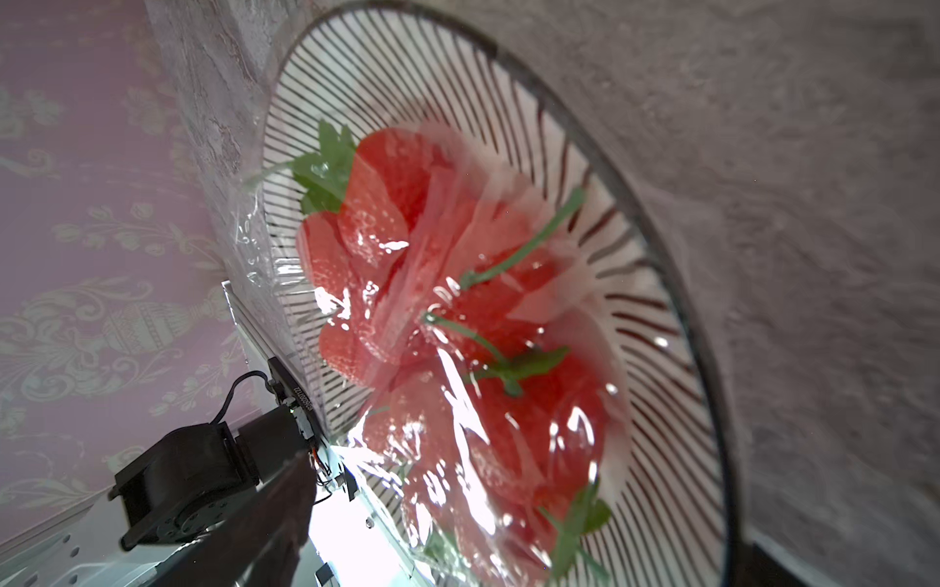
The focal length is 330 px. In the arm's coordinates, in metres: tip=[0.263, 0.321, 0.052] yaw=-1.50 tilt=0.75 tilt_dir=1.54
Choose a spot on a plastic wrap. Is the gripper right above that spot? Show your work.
Plastic wrap: at (452, 282)
Going straight down, the gripper lands at: (548, 400)
Offset right in the image: about -0.015 m
Offset up in the image: about 0.050 m
Image right, in the arm's axes = (cos(yaw), sin(yaw)) = (cos(-1.50), sin(-1.50)) = (0.071, -0.997)
Image up, in the arm's axes = (-sin(yaw), cos(yaw)) = (0.997, 0.071)
Move = offset right * image right + offset up * image up = -0.015 * (0.071, -0.997) + 0.050 * (0.997, 0.071) = (0.049, 0.019) m
New position = tip + move = (0.263, 0.321) + (0.049, 0.019) = (0.312, 0.340) m
Distance to move = sqrt(0.049^2 + 0.019^2) = 0.053 m
Lined up (within 0.02 m)? 0.053 >= 0.02, so no
